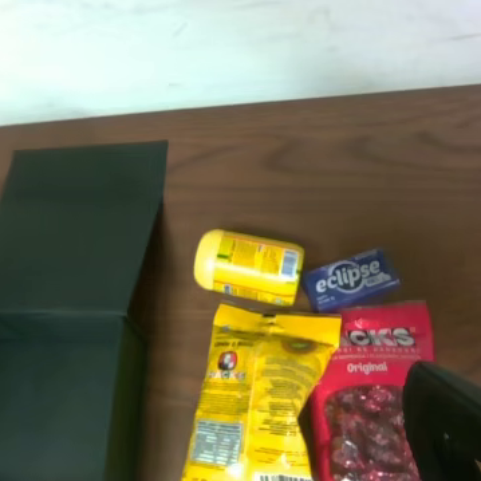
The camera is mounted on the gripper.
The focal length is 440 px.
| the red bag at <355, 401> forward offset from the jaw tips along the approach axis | 18 centimetres. |
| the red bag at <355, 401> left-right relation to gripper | Right. |
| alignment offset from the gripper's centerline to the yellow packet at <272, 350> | Right: 7 centimetres; down: 16 centimetres. |
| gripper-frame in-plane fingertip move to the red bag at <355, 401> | Right: 13 centimetres; down: 19 centimetres. |
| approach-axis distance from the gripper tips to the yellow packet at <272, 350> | 21 centimetres. |
